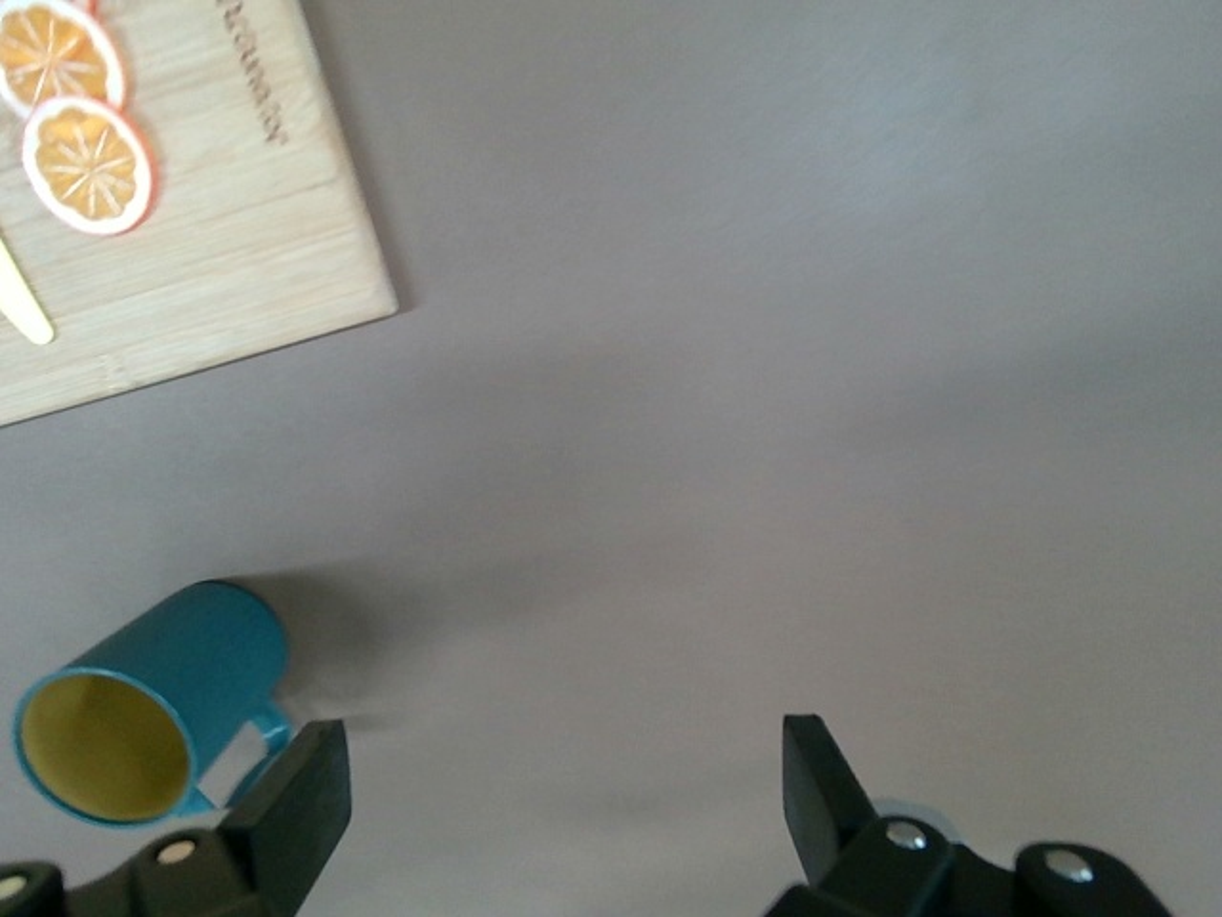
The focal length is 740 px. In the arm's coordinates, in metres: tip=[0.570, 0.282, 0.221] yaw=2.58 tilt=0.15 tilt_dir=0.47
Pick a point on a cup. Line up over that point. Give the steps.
Cup: pixel (121, 730)
Where the gripper would land: (623, 473)
Error right in the image ≈ -0.247 m
Error up in the image ≈ -0.119 m
Image right, in the arm's axes = (cos(yaw), sin(yaw)) = (cos(2.58), sin(2.58)) = (-0.846, 0.533)
Image up, in the arm's axes = (-sin(yaw), cos(yaw)) = (-0.533, -0.846)
Move = error right · image right + error up · image up = -0.247 · (-0.846, 0.533) + (-0.119) · (-0.533, -0.846) = (0.272, -0.031) m
Target = tip + move = (0.570, 0.282) + (0.272, -0.031) = (0.842, 0.251) m
Distance to move = √(0.272² + (-0.031)²) = 0.274 m
Lined up already (within 0.02 m)? 0.274 ≥ 0.02, so no
